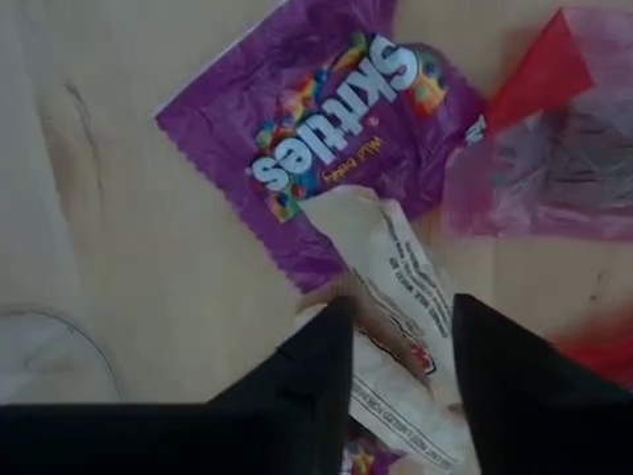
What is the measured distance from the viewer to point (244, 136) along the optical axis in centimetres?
12.8

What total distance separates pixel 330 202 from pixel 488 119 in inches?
2.02

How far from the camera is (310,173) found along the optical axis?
0.129 meters

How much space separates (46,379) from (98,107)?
0.319 ft

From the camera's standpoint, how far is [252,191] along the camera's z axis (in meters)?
0.133

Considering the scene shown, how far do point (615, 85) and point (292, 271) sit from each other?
0.110 metres

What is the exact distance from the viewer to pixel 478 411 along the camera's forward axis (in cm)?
8.2

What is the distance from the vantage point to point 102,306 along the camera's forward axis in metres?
0.151

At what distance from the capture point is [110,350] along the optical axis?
0.155 metres

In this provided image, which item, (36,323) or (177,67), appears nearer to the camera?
(177,67)

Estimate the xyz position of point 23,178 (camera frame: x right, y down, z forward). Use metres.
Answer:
(-0.091, -0.018, 0.141)

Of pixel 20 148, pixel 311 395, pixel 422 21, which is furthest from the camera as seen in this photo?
pixel 20 148

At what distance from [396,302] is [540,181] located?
5.7 cm

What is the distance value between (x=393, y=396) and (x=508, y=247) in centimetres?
6.3

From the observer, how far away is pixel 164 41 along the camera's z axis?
0.414ft

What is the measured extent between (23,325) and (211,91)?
4.13 inches

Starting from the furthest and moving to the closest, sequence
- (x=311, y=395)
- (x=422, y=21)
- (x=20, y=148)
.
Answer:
(x=20, y=148) → (x=422, y=21) → (x=311, y=395)

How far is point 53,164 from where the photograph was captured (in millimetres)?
139

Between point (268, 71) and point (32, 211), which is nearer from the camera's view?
point (268, 71)

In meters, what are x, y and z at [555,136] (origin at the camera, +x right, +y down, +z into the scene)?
(0.071, -0.030, 0.122)

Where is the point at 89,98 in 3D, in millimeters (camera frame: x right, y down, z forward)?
(-67, -41, 132)

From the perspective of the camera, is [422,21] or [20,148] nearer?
[422,21]

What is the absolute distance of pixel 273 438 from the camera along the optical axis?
43 millimetres
